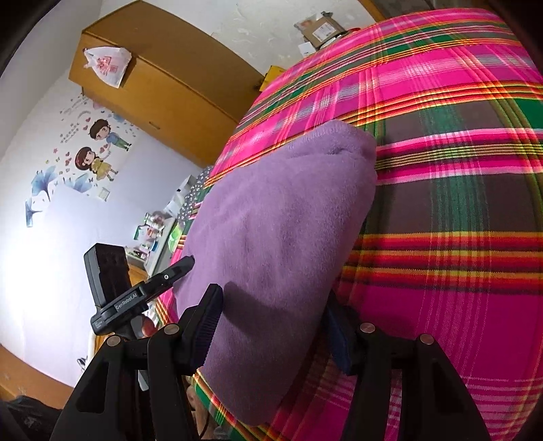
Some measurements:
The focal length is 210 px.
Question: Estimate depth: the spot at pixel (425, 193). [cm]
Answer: 9.9

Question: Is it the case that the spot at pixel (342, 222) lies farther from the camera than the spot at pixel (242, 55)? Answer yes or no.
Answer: No.

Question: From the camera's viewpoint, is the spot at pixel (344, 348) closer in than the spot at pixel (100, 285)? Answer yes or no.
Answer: Yes.

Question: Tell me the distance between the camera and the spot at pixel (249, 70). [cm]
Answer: 119.1

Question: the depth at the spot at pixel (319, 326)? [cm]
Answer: 11.6

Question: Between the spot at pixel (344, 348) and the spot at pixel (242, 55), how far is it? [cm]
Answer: 173.9

